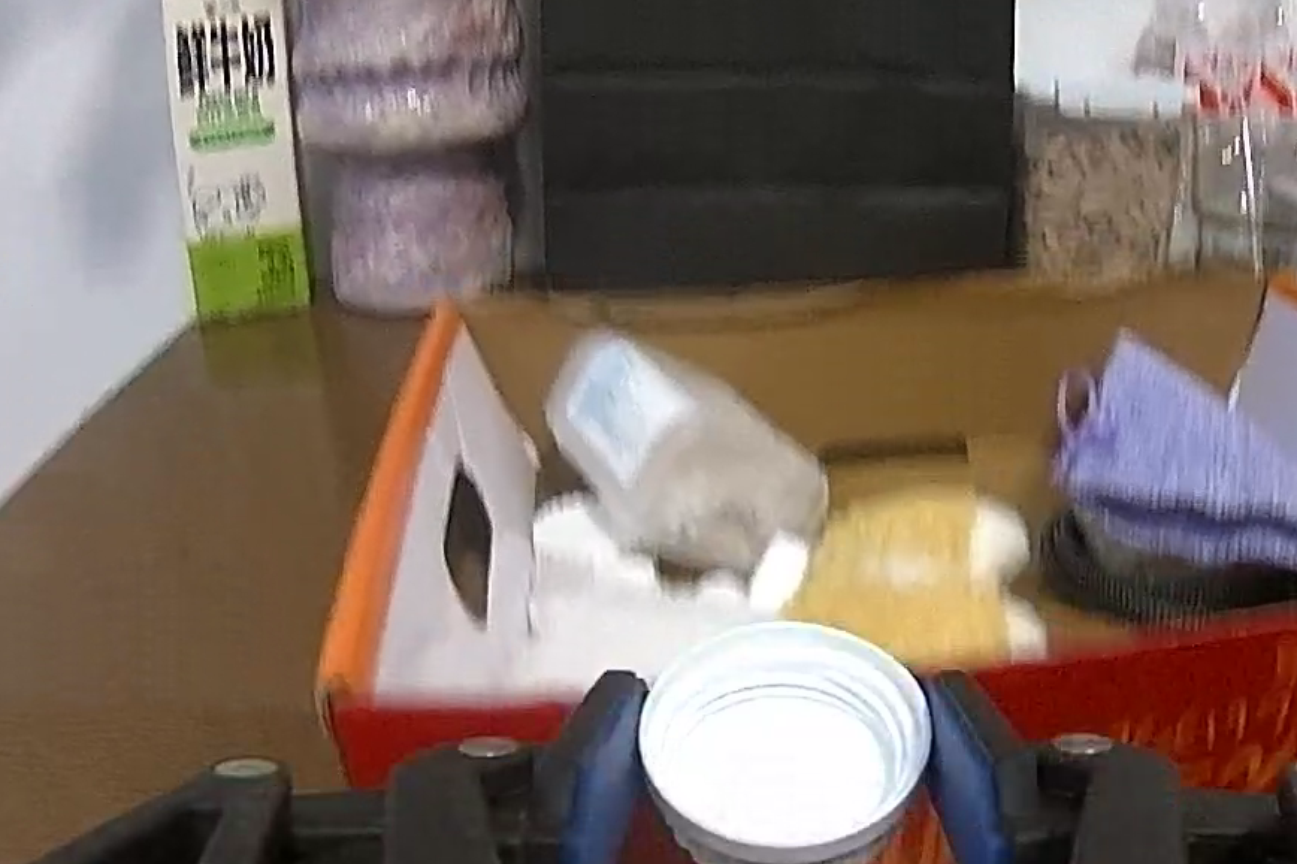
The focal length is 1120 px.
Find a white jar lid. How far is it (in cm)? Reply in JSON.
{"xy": [783, 754], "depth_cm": 12.9}
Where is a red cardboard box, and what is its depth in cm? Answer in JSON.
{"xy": [1172, 694], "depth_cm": 21.0}
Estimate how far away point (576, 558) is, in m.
0.343
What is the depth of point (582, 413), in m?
0.364
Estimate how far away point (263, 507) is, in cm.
40.2
